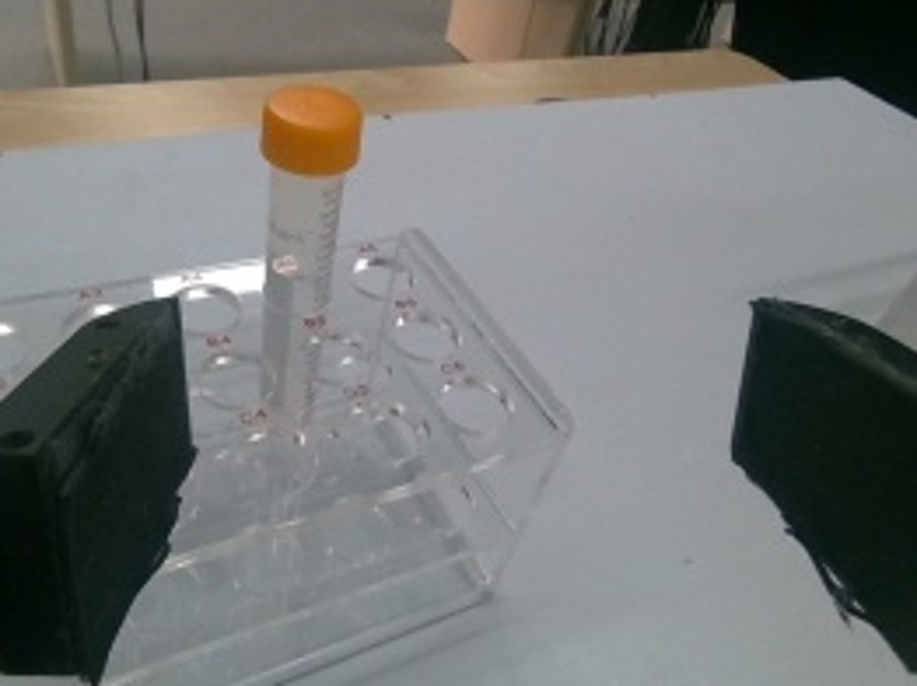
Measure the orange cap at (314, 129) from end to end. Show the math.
Physical span ≈ 2.0 cm
Edge pixels: (264, 129), (362, 129)
Apparent span = 362 - 264 = 98 px
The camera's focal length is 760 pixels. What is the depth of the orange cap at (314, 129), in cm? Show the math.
Depth = focal length × physical span / apparent span = 760 × 2.0 / 98 = 15.5 cm
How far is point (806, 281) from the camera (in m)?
0.36
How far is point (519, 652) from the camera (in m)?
0.20
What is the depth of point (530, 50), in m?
1.96
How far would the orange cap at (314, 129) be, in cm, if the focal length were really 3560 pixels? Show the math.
Depth = focal length × physical span / apparent span = 3560 × 2.0 / 98 = 72.7 cm
